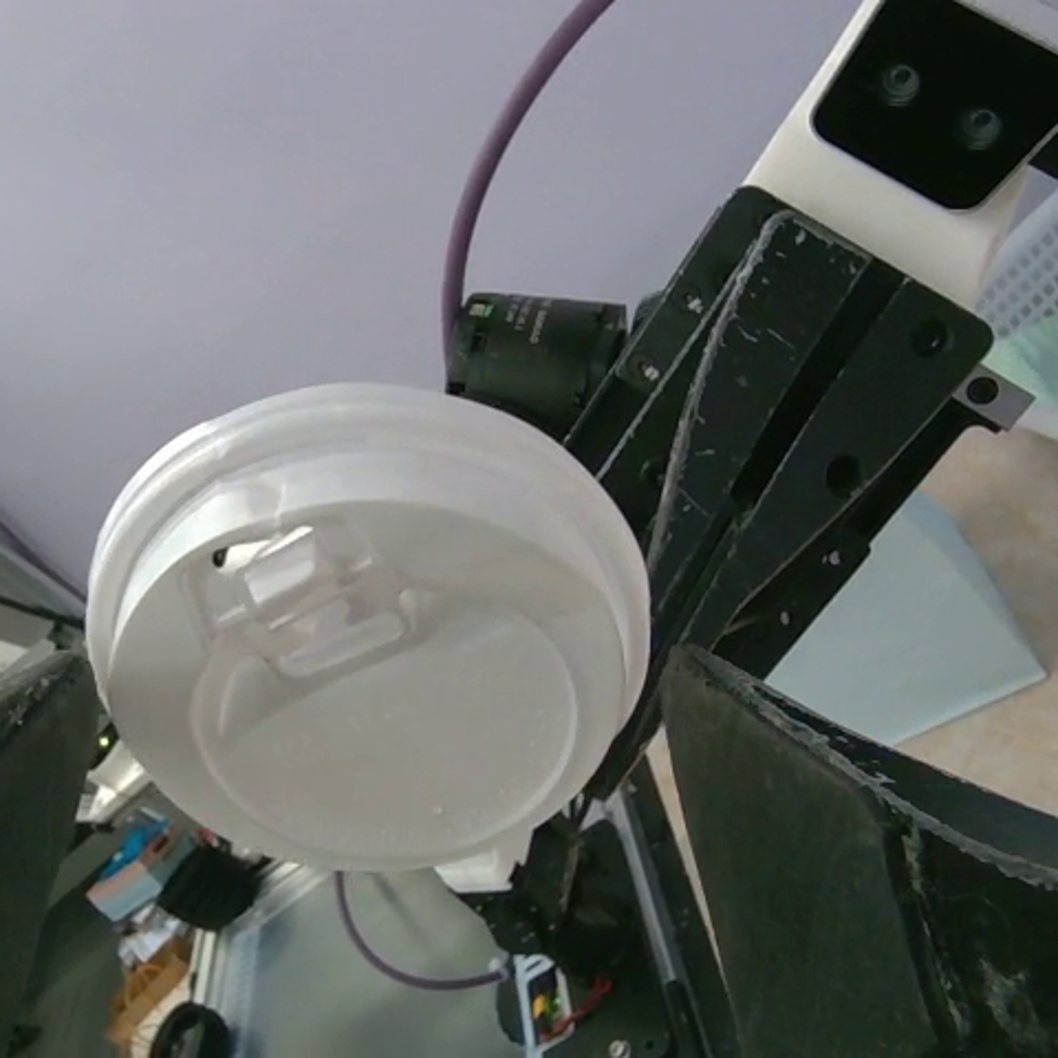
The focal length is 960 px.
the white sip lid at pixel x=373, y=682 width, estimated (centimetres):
8
